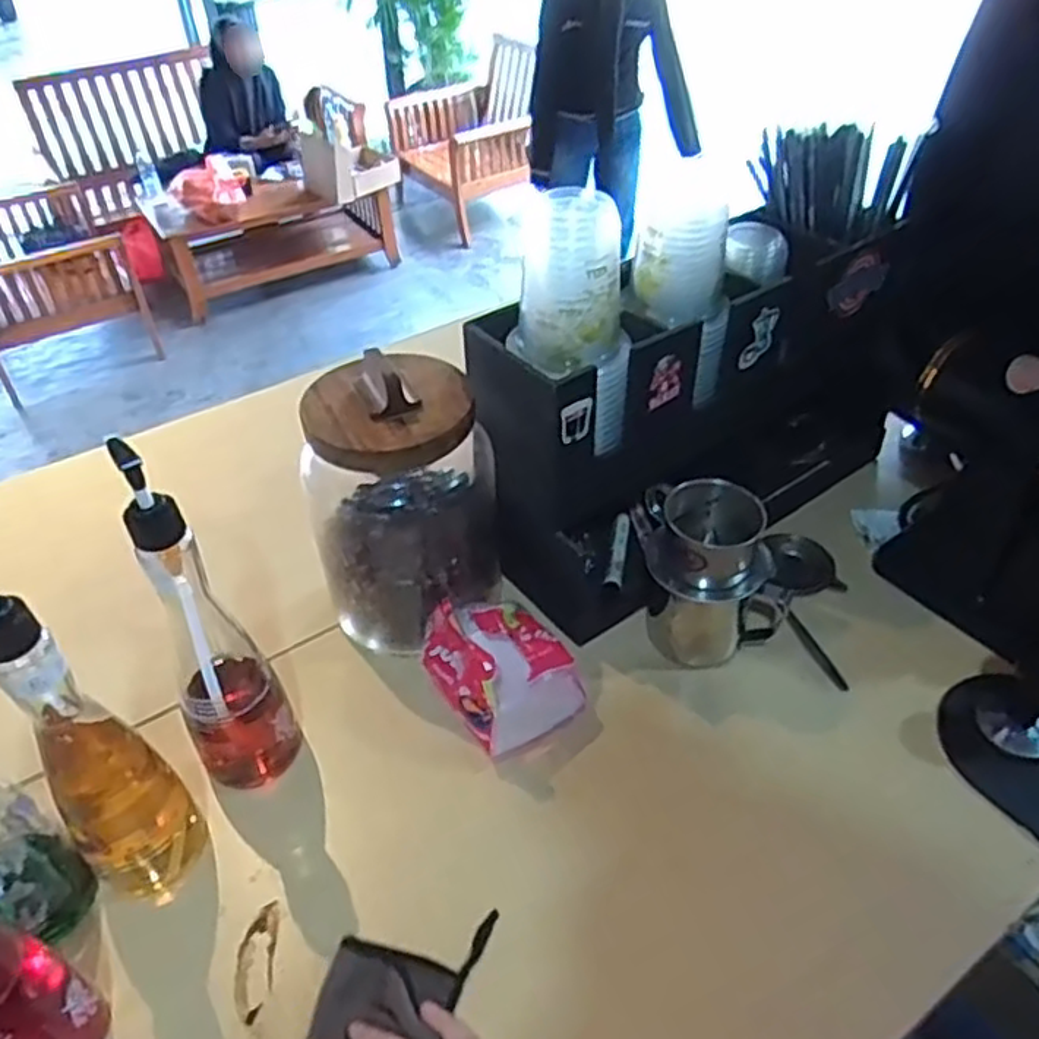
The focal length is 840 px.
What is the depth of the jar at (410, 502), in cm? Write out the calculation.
Endpoints: (354, 359), (420, 651)
Real span ~ 24.0 cm
Span in the image = sqrt((420 - 354)**2 + (651 - 359)**2) = 299 px
Depth = focal length * real span / span in the image = 840 * 24.0 / 299 = 67.4 cm
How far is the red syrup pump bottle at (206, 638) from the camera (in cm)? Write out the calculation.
Endpoints: (106, 439), (275, 780)
Real span ~ 24.8 cm
Span in the image = sqrt((275 - 106)**2 + (780 - 439)**2) = 381 px
Depth = focal length * real span / span in the image = 840 * 24.8 / 381 = 54.7 cm
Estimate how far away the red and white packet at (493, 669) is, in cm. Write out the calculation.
Endpoints: (443, 601), (536, 740)
Real span ~ 13.0 cm
Span in the image = sqrt((536 - 443)**2 + (740 - 601)**2) = 167 px
Depth = focal length * real span / span in the image = 840 * 13.0 / 167 = 65.4 cm
